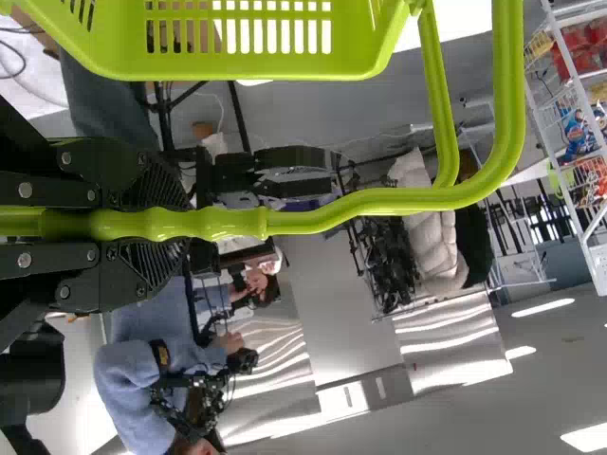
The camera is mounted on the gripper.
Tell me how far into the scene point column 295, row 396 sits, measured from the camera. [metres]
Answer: 3.636 m
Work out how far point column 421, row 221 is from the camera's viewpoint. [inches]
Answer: 131.1 in
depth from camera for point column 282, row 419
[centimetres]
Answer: 360.5 cm
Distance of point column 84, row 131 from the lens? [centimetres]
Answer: 103.4 cm
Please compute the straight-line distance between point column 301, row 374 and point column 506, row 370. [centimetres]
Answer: 203.4 cm
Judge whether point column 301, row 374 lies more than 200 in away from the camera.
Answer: no
